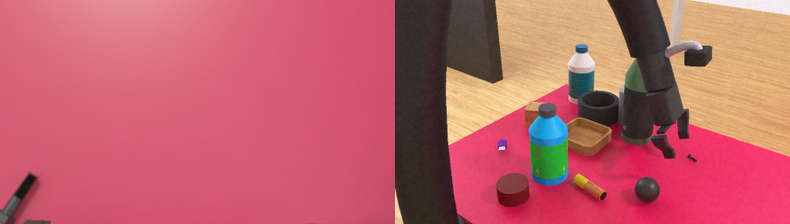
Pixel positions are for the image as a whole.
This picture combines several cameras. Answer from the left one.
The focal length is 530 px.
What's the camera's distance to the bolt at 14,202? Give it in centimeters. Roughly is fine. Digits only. 20
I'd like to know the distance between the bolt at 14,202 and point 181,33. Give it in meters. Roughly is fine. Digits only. 0.10
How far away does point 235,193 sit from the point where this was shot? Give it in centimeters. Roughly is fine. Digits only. 22
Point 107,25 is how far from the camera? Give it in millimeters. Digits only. 229
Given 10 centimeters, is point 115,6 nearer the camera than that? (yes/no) No
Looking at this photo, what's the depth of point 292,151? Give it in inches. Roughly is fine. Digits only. 9
